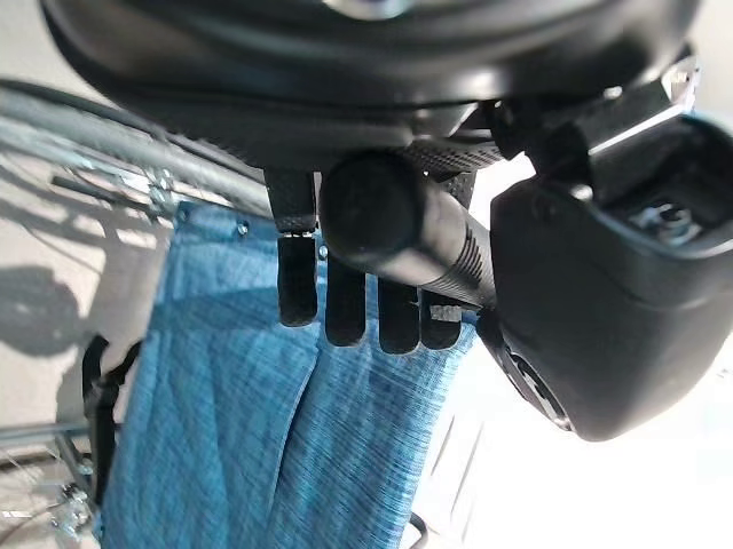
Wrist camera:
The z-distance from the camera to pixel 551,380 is 7.3 cm.
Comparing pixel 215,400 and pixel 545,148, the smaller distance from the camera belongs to pixel 545,148.
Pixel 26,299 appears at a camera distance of 60.1 cm.
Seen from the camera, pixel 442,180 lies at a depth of 9.0 cm.
